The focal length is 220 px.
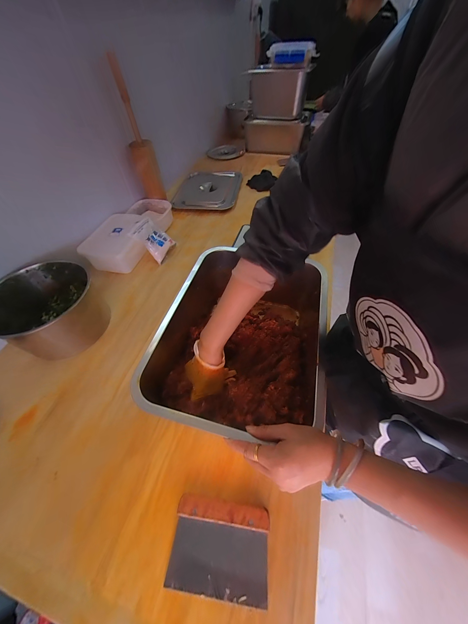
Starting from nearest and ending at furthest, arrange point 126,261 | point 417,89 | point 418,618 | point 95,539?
point 417,89 < point 95,539 < point 126,261 < point 418,618

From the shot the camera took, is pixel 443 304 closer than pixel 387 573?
Yes

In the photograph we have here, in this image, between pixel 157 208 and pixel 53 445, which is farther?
pixel 157 208

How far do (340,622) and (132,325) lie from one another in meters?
1.414

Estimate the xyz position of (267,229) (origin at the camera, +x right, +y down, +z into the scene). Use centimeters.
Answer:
(4.5, -11.3, 29.5)

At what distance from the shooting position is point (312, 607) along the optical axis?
0.307 metres

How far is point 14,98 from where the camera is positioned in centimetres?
49.0

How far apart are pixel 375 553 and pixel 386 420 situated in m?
1.139

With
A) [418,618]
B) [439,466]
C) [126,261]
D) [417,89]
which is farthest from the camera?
[418,618]

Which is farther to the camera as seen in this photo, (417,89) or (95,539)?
(95,539)

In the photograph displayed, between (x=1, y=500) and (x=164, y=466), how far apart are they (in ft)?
0.946

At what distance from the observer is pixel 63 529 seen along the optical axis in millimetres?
361

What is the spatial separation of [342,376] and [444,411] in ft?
0.639

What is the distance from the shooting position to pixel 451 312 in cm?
15.5

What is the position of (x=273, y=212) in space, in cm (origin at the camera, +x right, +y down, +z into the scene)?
(5.3, -13.3, 28.7)

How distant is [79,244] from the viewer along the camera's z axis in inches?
27.73

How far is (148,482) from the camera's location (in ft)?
1.293

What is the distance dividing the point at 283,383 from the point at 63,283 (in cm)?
67.6

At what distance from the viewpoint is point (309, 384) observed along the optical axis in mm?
370

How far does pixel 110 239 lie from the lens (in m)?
0.725

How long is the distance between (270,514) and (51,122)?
104.1cm

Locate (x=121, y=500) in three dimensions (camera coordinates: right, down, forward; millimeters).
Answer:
(-198, 332, 379)

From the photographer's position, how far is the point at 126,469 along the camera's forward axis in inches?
16.06
